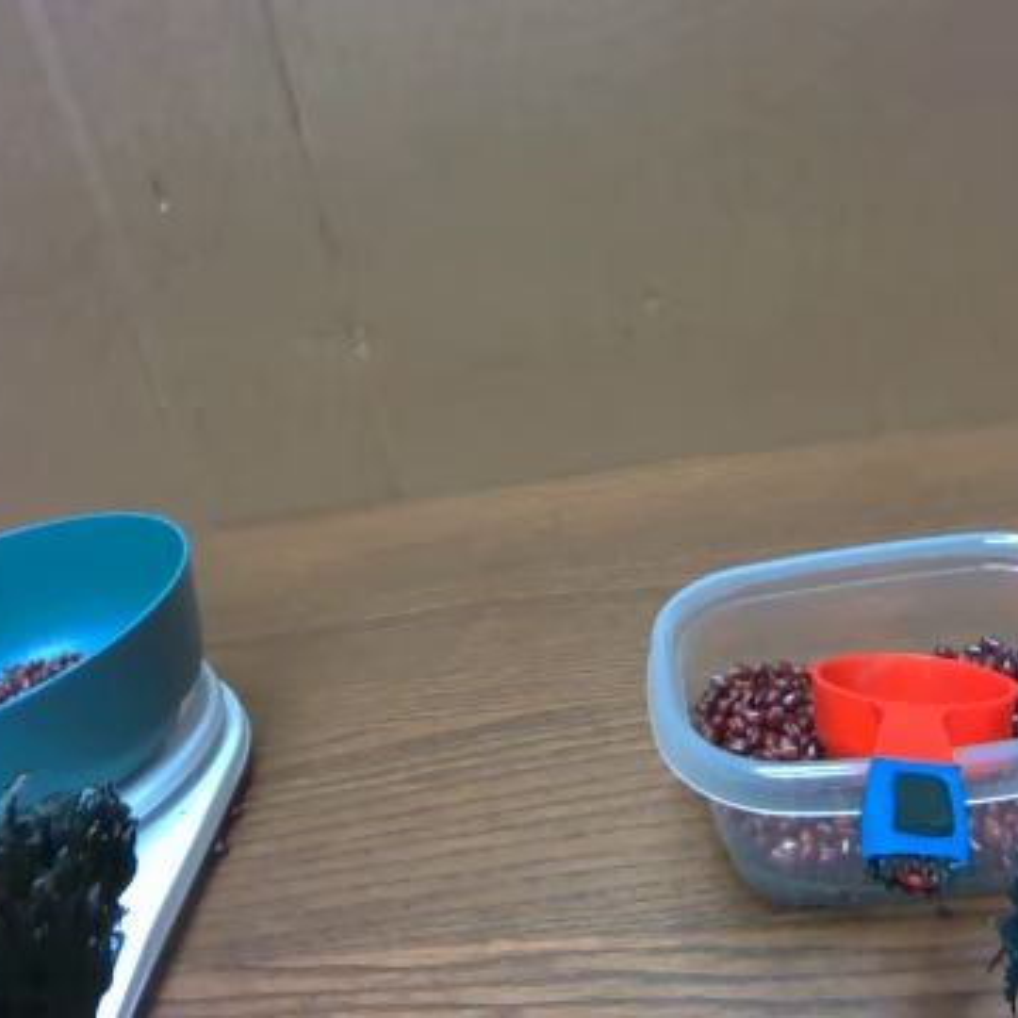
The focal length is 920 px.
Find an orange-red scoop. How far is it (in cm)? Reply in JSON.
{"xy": [914, 711], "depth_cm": 26.7}
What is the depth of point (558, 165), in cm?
54.9
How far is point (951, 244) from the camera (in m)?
0.562
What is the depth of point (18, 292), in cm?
59.3
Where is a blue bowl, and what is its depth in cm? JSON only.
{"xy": [72, 583], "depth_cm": 43.1}
